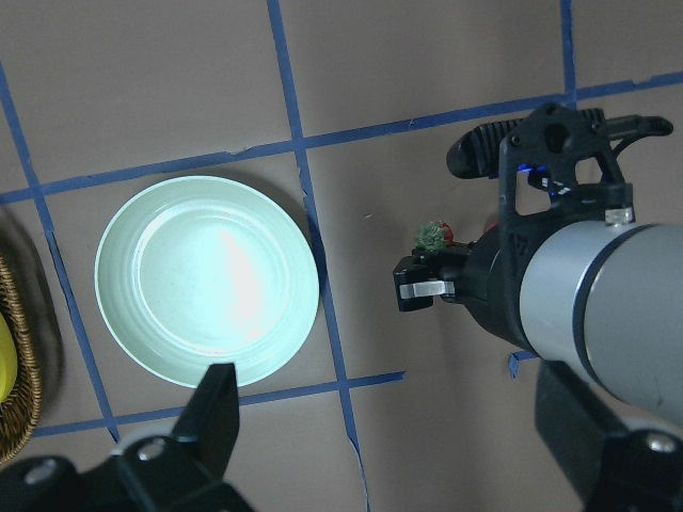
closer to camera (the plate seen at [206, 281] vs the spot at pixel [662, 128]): spot at pixel [662, 128]
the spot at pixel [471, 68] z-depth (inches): 17
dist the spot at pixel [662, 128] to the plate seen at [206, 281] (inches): 14
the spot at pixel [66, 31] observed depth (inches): 16
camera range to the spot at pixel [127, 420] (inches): 20
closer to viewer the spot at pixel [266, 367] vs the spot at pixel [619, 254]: spot at pixel [619, 254]
